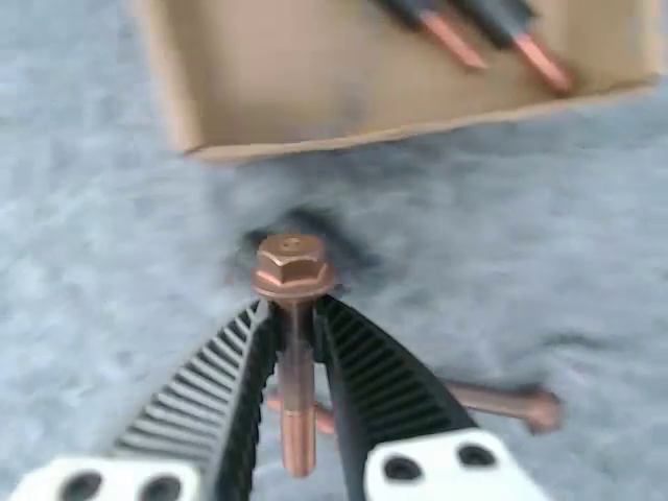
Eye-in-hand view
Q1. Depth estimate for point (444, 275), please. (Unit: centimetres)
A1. 19

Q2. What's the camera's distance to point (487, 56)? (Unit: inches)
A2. 7

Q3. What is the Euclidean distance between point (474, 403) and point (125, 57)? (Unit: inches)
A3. 7

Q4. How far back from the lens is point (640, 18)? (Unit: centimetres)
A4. 15

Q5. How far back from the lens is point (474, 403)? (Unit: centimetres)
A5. 18

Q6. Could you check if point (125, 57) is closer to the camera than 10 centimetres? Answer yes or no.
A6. No

